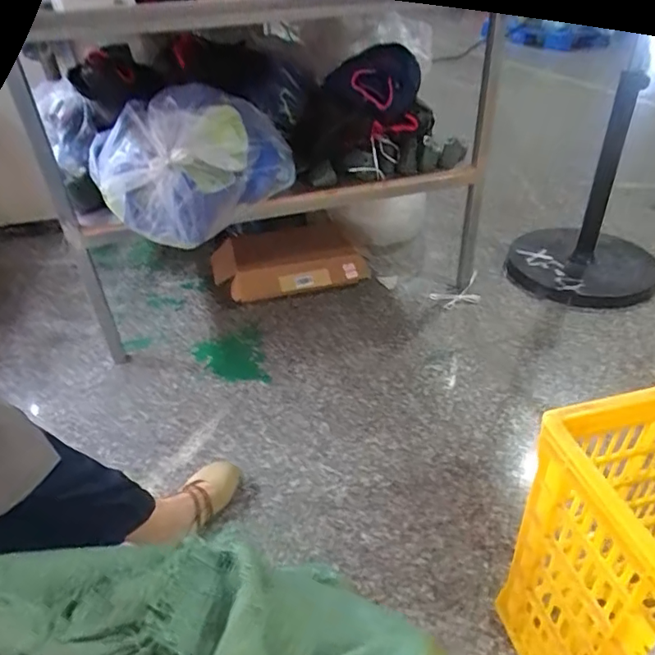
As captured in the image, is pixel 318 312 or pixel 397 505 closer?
pixel 397 505

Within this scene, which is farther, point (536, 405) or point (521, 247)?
point (521, 247)

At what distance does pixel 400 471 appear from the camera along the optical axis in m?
1.00

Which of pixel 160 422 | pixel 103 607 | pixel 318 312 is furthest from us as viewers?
pixel 318 312

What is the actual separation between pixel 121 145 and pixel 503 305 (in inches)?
40.46

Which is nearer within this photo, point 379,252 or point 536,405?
point 536,405

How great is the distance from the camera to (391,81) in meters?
1.17

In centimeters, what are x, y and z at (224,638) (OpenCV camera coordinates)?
(-9.5, 28.6, 47.4)

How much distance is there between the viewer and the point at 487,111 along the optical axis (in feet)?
4.04

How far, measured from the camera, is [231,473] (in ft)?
3.26

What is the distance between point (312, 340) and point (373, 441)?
37.4 cm

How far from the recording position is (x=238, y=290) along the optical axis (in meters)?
1.49

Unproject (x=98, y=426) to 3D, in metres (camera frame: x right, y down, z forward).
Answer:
(-0.506, 0.219, 1.140)

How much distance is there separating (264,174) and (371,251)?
1.894 feet

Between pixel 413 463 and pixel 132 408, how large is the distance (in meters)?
0.64

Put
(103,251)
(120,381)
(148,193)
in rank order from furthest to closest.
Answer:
1. (103,251)
2. (120,381)
3. (148,193)

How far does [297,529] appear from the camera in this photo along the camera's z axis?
2.989 ft

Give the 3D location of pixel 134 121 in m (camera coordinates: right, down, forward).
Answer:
(-0.401, -0.427, 1.070)

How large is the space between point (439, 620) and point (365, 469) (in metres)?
0.29

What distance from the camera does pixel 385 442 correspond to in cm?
106.0

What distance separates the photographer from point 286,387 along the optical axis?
121.7cm

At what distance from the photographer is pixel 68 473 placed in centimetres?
71.3

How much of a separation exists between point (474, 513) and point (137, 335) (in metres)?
0.96
